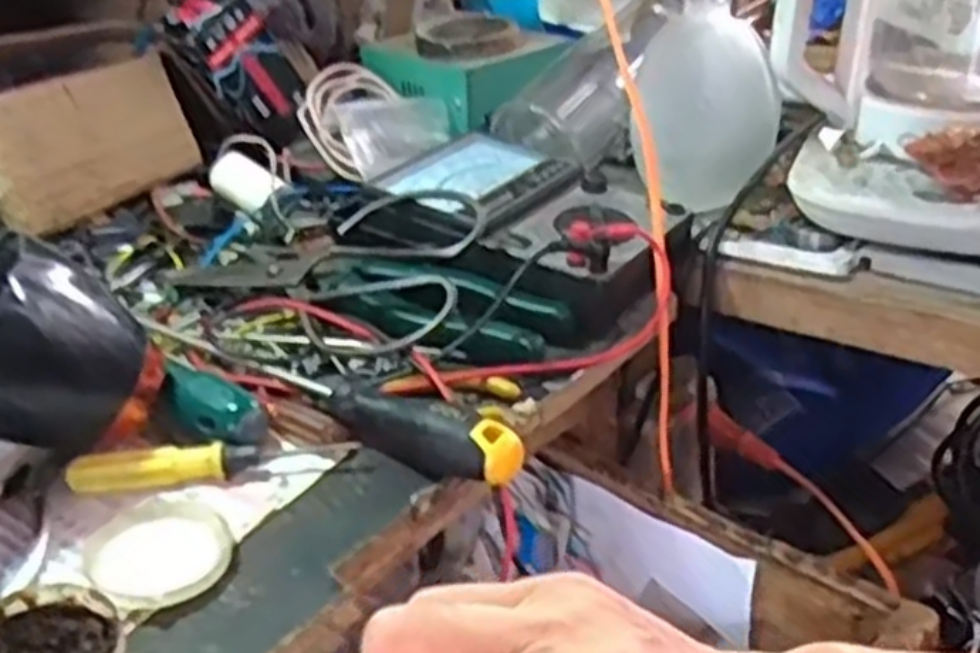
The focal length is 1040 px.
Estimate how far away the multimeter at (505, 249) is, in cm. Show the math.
Edges: (418, 157), (650, 288)
Real size across the line of sight ≈ 15.6 cm
Size in pixels = √((650 - 418)² + (288 - 157)²) = 266 px
Distance = focal length × real size / size in pixels = 1040 × 15.6 / 266 = 61.0 cm
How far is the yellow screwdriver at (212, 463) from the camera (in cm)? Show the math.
Edges: (64, 475), (359, 447)
Real size across the line of sight ≈ 13.0 cm
Size in pixels = √((359 - 64)² + (475 - 447)²) = 296 px
Distance = focal length × real size / size in pixels = 1040 × 13.0 / 296 = 45.7 cm
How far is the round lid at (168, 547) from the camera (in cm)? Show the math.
Edges: (83, 556), (233, 556)
Real size across the line of sight ≈ 6.0 cm
Size in pixels = 233 - 83 = 150 px
Distance = focal length × real size / size in pixels = 1040 × 6.0 / 150 = 41.6 cm
